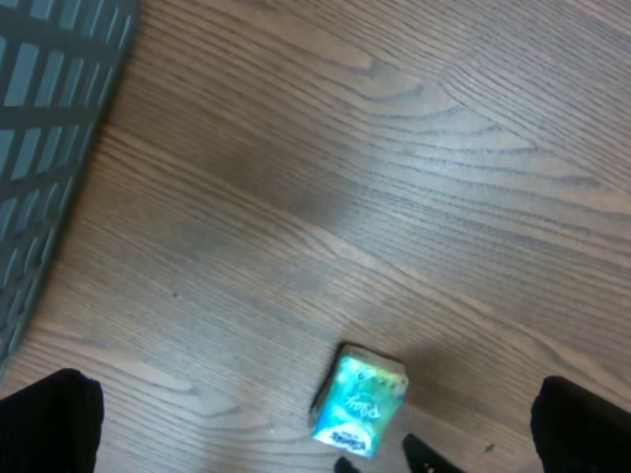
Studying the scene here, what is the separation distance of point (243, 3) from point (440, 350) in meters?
0.291

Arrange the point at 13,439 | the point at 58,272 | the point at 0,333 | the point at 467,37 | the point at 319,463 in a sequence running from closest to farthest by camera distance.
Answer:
the point at 13,439
the point at 0,333
the point at 467,37
the point at 58,272
the point at 319,463

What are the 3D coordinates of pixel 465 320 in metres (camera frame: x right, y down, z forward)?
(0.116, 0.065, 0.356)

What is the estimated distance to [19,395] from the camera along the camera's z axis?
78 mm

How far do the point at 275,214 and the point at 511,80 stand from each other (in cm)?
18.9

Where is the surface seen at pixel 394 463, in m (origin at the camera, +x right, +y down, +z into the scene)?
(0.066, 0.190, 0.384)

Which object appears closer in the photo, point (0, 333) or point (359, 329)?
point (0, 333)

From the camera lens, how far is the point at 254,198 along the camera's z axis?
335 mm

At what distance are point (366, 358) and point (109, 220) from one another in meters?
0.216

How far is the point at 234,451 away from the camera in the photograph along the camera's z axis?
1.255 feet

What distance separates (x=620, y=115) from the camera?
1.054 feet

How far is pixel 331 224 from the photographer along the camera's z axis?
33.9 cm

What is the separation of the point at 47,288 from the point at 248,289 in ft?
0.508

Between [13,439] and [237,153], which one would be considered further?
[237,153]

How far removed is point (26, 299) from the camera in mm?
307

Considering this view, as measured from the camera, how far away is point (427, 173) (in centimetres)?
33.0

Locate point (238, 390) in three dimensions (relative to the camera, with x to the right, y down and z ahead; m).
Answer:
(-0.061, 0.124, 0.369)

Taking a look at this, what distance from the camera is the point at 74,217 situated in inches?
13.30

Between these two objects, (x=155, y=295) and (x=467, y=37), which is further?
(x=155, y=295)

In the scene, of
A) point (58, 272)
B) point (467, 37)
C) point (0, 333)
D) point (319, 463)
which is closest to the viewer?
point (0, 333)

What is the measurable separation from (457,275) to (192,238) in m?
0.200

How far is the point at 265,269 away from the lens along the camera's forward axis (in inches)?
13.65

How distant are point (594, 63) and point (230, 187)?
26.7 centimetres
